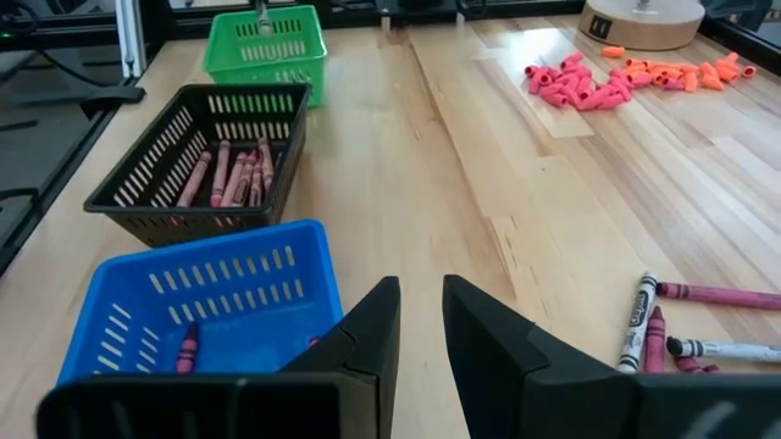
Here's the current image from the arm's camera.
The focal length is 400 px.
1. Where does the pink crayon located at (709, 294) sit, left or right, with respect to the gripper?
The pink crayon located at (709, 294)? right.
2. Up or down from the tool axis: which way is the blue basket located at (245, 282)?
Go down.
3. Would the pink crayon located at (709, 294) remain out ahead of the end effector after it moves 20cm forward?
no
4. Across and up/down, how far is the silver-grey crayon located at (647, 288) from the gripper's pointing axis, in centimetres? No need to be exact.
Go 14cm right and 6cm down.
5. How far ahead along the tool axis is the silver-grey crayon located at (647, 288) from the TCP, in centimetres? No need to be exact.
Roughly 11cm.
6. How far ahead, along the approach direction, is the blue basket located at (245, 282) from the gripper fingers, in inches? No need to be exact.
Still 4in.
